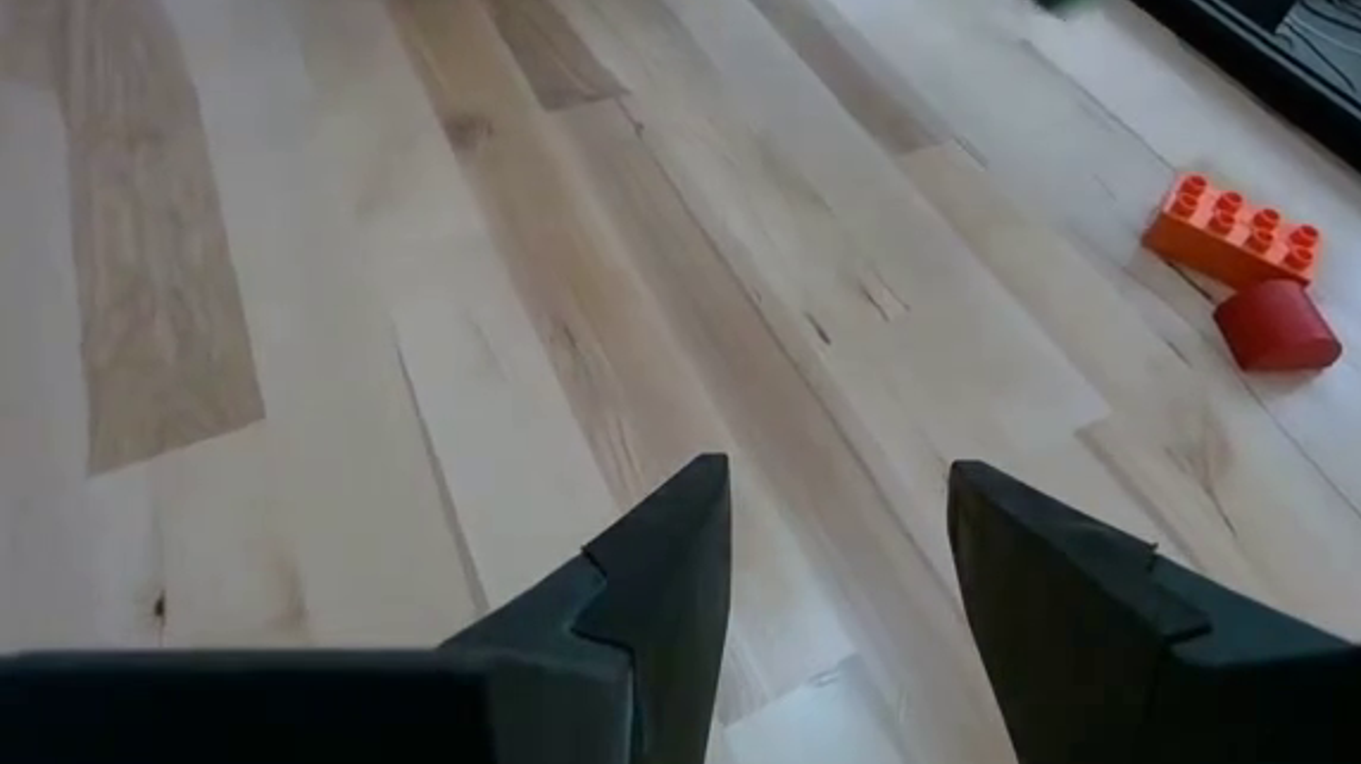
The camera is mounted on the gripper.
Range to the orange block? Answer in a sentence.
Its depth is about 319 mm.
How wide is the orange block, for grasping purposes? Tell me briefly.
Just about 35 mm.
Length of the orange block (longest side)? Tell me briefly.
Roughly 64 mm.
